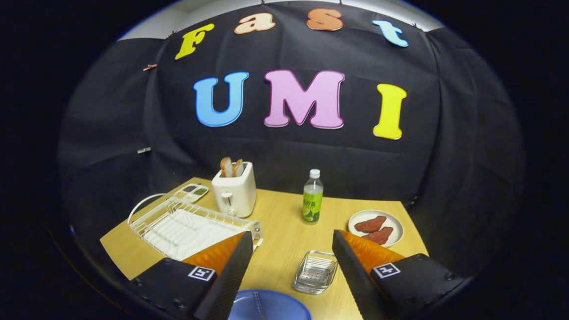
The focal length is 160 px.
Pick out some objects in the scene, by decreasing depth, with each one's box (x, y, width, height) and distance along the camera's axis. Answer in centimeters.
1. colourful foam letter: [193, 72, 56, 55], 68.5 cm
2. colourful foam letter: [373, 83, 34, 57], 62.2 cm
3. colourful foam letter: [264, 70, 80, 59], 59.1 cm
4. bread slice: [232, 159, 12, 18], 55.9 cm
5. bread slice: [221, 157, 12, 20], 54.8 cm
6. white toaster: [212, 161, 44, 57], 48.9 cm
7. red meat piece: [354, 215, 32, 18], 46.5 cm
8. green tea bottle: [303, 169, 21, 55], 46.3 cm
9. white dish rack: [127, 197, 137, 64], 42.9 cm
10. red meat piece: [362, 227, 31, 18], 40.4 cm
11. white bowl: [348, 210, 56, 38], 40.4 cm
12. clear glass dish: [294, 250, 44, 44], 32.5 cm

